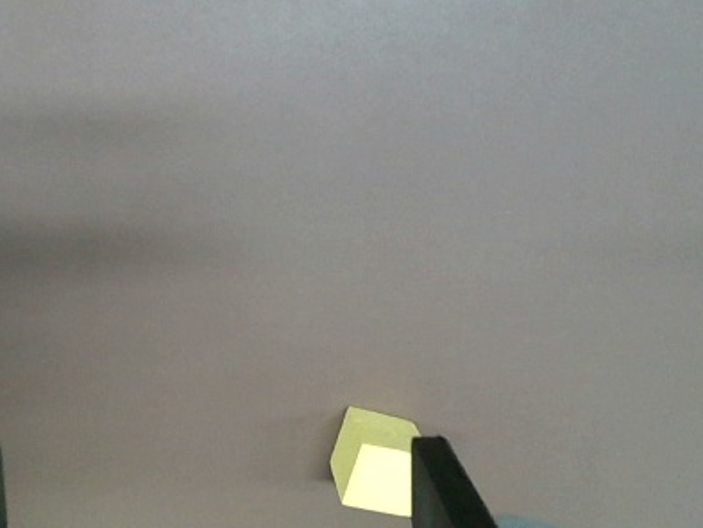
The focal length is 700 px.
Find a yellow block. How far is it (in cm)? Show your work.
Location: (374, 459)
Edge pixels: (366, 509), (383, 414)
Apparent span = √((383 − 366)² + (509 − 414)²) = 97 px
Real span ≈ 8.0 cm
Depth = focal length × real span / apparent span = 700 × 8.0 / 97 = 57.7 cm
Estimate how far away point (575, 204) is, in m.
0.582
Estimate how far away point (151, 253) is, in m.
0.570
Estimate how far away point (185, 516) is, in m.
0.631
